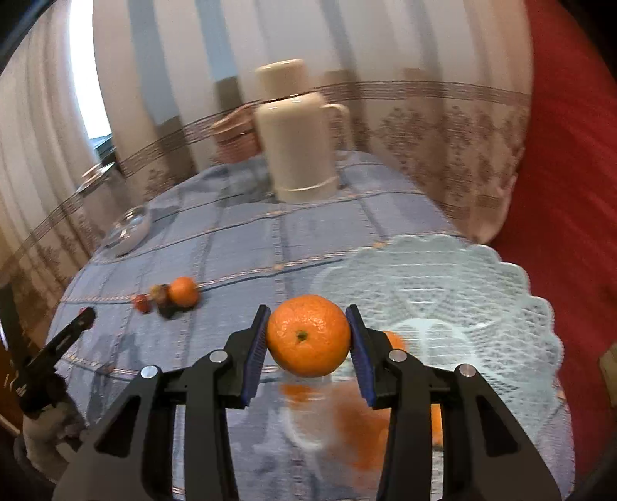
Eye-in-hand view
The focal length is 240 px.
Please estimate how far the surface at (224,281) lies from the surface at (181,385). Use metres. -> 0.237
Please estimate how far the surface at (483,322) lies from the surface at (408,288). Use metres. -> 0.085
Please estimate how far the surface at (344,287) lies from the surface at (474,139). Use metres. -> 0.678
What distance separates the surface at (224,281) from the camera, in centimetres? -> 29.3
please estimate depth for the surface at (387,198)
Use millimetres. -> 364
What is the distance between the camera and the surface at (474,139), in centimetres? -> 51.8
